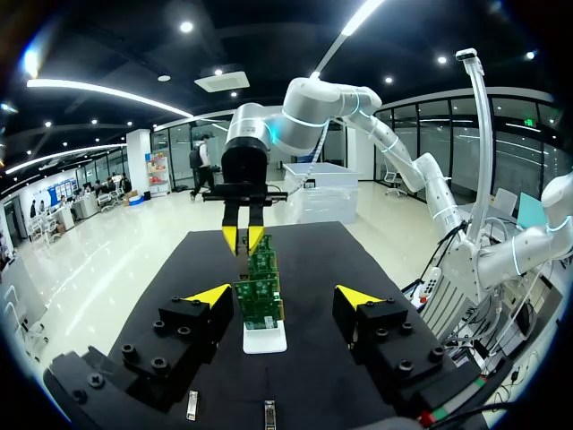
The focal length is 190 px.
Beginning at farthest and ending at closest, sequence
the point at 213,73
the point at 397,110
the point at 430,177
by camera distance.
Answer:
the point at 397,110 > the point at 213,73 > the point at 430,177

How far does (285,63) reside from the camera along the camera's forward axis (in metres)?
2.502

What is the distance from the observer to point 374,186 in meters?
5.236

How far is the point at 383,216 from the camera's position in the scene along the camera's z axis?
2990 millimetres

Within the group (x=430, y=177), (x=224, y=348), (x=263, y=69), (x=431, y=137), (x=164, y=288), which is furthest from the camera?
(x=431, y=137)

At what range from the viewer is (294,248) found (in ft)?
2.083

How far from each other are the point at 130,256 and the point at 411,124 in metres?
6.254

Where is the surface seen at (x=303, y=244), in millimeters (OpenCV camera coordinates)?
(52, 92, 664)

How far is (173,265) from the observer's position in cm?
52.3

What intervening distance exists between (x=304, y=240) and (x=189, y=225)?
275.9 centimetres

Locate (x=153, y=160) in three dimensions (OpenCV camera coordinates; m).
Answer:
(-4.216, -1.790, 4.598)

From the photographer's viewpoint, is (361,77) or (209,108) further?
(209,108)

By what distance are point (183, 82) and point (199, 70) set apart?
1.865ft

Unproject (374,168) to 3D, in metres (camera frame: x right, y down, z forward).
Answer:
(2.643, -1.507, 5.217)

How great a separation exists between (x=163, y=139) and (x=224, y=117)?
2.169 meters

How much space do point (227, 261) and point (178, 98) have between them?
15.490 ft

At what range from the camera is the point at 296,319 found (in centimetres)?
35.2

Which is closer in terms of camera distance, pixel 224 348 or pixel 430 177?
pixel 224 348

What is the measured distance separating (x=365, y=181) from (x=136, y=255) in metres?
6.030

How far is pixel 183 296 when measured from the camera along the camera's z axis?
0.398 meters

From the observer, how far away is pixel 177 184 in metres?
5.189

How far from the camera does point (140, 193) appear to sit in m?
4.564

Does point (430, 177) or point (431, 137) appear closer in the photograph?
point (430, 177)
